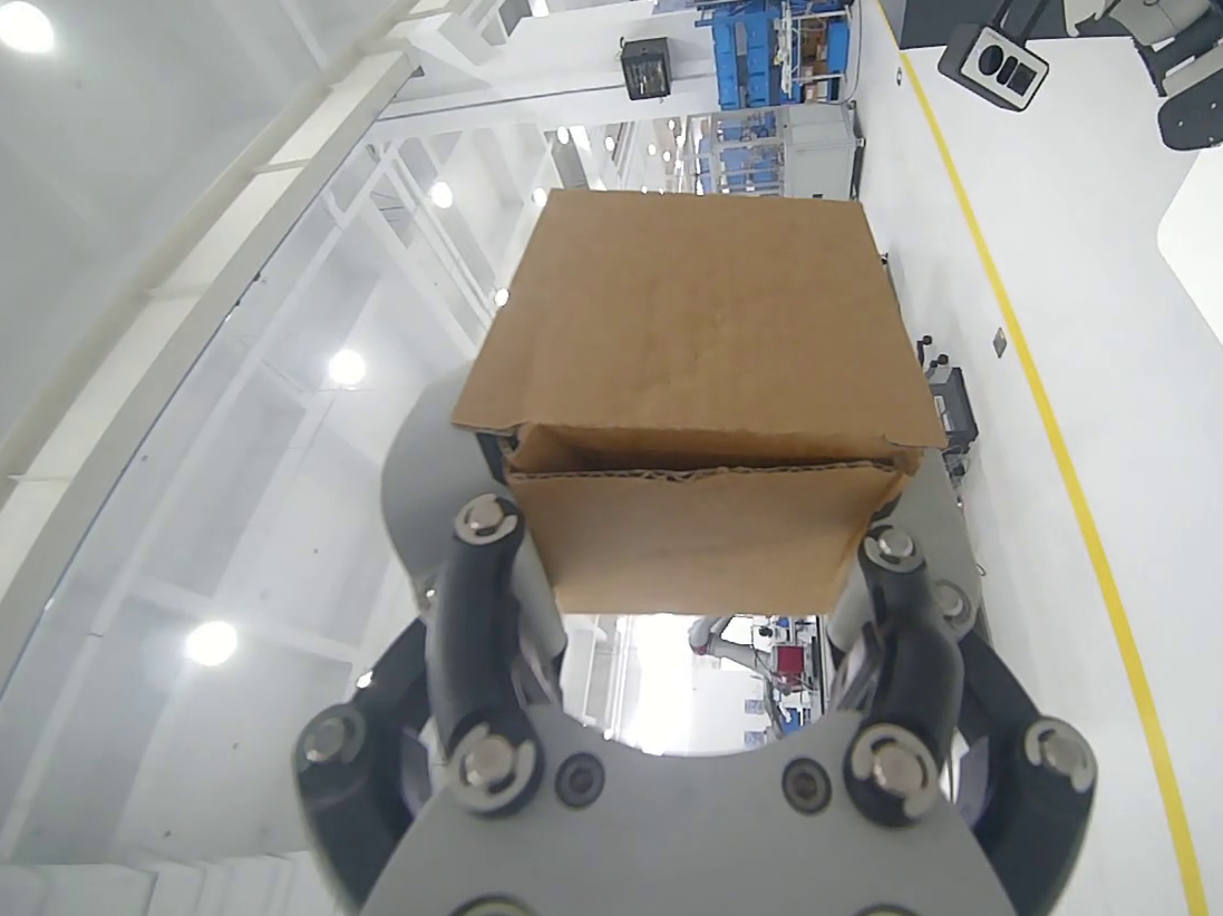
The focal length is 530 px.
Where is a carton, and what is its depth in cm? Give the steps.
Location: (695, 341)
Edge pixels: (456, 402), (933, 402)
Apparent size = 933 - 456 = 477 px
Physical size ≈ 8.8 cm
Depth = focal length * physical size / apparent size = 530 * 8.8 / 477 = 9.8 cm
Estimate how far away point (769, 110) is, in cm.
601.4
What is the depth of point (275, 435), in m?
5.215
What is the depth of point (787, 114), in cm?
584.1
